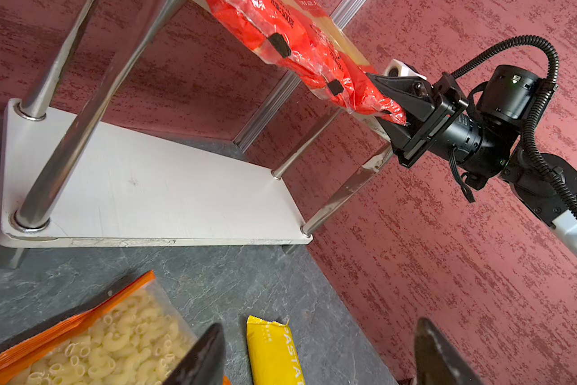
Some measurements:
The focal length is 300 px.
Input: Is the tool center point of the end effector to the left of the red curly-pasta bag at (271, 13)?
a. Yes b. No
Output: b.
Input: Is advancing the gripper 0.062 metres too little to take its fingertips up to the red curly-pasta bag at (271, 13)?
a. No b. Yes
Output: b.
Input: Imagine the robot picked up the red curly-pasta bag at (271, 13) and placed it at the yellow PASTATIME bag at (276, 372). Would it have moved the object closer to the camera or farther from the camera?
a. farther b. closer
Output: a.
